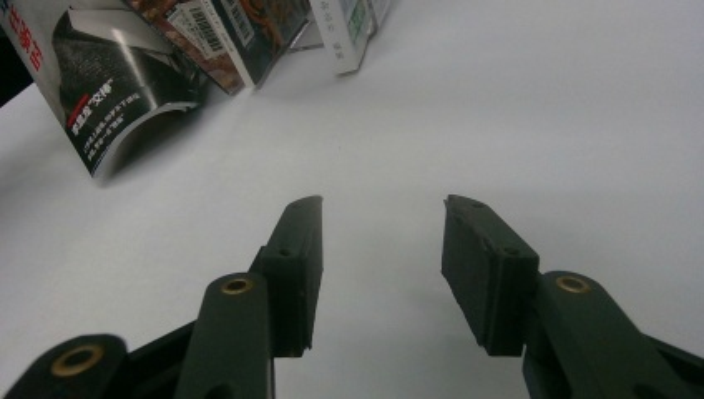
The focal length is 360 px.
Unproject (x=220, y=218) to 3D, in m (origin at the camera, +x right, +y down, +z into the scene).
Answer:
(-0.068, 0.010, 0.187)

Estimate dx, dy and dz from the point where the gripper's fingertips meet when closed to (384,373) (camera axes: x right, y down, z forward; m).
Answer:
(0.001, 0.048, 0.001)

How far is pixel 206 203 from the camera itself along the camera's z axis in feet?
0.65

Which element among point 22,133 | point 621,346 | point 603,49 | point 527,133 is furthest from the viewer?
point 22,133

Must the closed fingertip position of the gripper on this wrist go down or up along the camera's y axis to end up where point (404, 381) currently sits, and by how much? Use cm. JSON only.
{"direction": "down", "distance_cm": 4.9}

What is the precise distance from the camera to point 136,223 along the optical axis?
0.21 metres

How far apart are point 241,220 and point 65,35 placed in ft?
0.60

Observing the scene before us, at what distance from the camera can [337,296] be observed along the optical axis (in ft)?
0.45

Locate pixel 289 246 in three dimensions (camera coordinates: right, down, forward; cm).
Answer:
(-1.3, 1.0, 7.7)

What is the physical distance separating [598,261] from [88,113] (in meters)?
0.29

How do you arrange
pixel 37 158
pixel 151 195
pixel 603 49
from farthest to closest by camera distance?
pixel 37 158 > pixel 151 195 > pixel 603 49

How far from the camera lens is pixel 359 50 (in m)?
0.24

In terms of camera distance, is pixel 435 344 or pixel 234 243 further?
pixel 234 243

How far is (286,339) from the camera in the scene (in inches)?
2.96

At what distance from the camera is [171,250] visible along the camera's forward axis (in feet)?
0.60

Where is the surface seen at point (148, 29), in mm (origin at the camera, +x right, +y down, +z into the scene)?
(-141, -119, 250)

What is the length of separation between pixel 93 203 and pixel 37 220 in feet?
0.15

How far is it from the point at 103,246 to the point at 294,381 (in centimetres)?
14.8

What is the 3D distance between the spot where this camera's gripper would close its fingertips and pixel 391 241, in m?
0.04

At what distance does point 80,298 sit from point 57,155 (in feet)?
0.62

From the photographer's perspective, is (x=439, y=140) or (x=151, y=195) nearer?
(x=439, y=140)

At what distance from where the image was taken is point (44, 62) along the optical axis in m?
0.24

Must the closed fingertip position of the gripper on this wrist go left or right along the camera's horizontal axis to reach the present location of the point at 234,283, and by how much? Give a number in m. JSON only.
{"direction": "left", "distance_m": 0.032}

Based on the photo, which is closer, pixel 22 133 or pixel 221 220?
pixel 221 220

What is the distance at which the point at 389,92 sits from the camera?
0.706 ft

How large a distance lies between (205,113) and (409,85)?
0.15 m

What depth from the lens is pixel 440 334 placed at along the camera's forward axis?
11.6 centimetres
